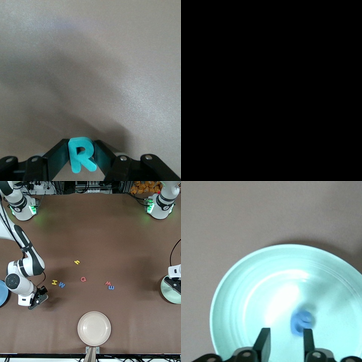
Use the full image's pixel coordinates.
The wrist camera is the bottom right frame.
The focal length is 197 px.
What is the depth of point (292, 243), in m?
0.221
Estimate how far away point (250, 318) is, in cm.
24.4
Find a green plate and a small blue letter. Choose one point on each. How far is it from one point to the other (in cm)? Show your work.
Green plate: pixel (236, 299), depth: about 23.8 cm
Small blue letter: pixel (301, 322), depth: about 22.5 cm
Gap across the image: about 8.2 cm
Depth gap = 23.8 - 22.5 = 1.3 cm
Distance = sqrt(gap across the image^2 + depth gap^2) = sqrt(8.2^2 + 1.3^2) = 8.3 cm
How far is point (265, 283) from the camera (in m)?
0.231
